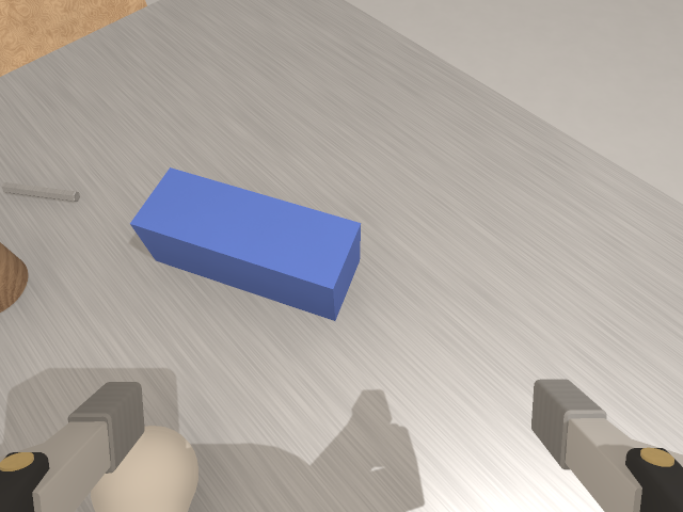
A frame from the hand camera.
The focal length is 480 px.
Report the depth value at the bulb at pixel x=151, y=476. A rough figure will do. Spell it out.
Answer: sixteen centimetres
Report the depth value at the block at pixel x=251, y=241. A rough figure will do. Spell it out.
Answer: twenty centimetres
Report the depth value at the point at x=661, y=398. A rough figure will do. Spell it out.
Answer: twenty centimetres
